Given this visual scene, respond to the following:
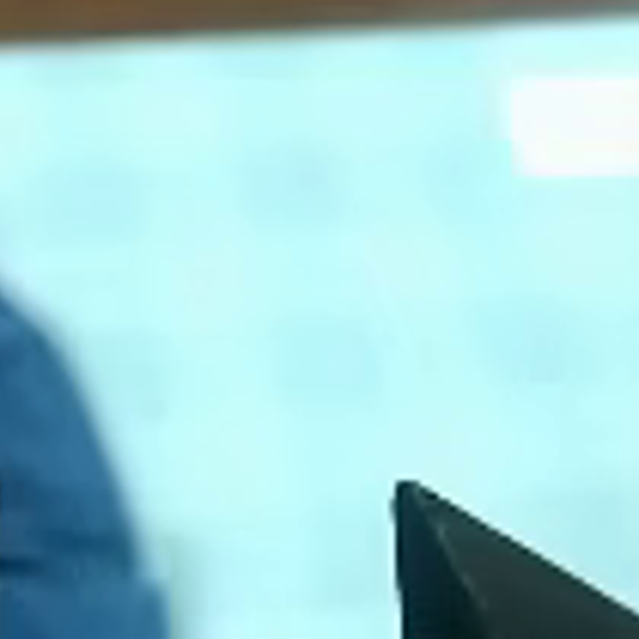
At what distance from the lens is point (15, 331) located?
1.655 feet

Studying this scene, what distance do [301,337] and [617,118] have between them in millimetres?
171

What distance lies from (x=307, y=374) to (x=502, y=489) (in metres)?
0.080

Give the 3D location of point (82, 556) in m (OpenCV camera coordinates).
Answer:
(-0.077, 0.078, 0.474)

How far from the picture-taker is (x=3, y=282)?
1.753ft

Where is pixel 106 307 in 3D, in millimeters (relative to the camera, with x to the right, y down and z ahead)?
(-78, -4, 535)

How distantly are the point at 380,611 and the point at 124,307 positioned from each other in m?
0.146

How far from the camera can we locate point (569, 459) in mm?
521

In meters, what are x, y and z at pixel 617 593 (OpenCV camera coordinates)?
(0.099, 0.091, 0.496)

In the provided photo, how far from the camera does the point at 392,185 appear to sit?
0.578 m

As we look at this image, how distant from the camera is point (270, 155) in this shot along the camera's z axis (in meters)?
0.581

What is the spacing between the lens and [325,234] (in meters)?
0.563

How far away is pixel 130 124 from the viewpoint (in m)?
0.580

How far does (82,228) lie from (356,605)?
0.178 m

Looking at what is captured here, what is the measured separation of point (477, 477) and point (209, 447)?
0.307ft

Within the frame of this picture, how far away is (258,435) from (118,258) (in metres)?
0.090

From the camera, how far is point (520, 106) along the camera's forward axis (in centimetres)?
60.7

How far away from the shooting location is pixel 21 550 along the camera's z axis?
472 mm
